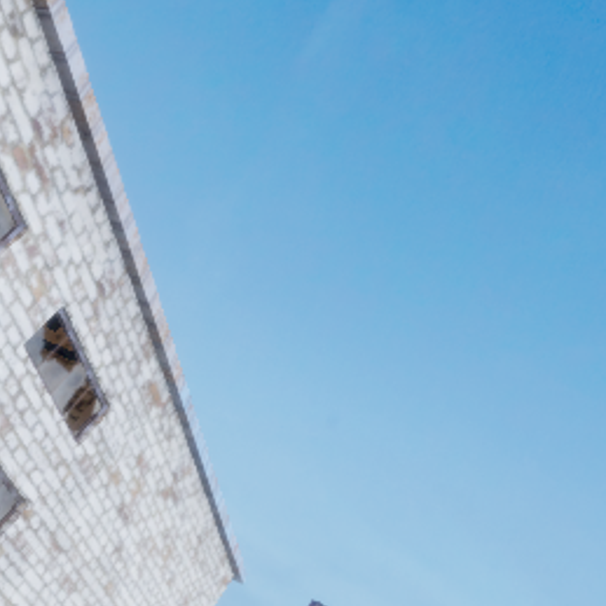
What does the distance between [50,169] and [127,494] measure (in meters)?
7.62

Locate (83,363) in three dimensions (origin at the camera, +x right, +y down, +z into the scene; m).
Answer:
(-4.12, 1.13, 13.36)

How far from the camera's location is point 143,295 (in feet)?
45.7

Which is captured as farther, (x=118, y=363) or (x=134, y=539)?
(x=134, y=539)

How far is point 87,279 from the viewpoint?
41.8ft

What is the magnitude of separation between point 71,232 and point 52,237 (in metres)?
0.42

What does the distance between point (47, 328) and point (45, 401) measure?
15.0ft

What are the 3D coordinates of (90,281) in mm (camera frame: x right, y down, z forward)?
(-3775, -345, 12823)

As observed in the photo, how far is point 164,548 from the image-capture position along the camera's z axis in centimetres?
1795

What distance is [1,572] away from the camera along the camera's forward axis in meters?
12.6

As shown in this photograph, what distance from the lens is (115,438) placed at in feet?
48.4

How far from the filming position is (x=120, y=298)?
45.0 ft

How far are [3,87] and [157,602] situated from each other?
44.5 ft

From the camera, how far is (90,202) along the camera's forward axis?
12.3m

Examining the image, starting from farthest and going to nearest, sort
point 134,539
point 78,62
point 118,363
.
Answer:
1. point 134,539
2. point 118,363
3. point 78,62

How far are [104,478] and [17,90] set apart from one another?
785cm

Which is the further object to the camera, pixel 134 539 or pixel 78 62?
pixel 134 539

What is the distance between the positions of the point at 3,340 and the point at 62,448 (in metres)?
2.92

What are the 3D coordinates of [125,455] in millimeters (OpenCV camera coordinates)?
(-3827, 3236, 15228)

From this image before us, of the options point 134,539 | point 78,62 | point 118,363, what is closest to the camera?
point 78,62

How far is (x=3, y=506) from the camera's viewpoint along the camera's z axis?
13.3 meters

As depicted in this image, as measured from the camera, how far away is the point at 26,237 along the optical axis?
11.3 meters
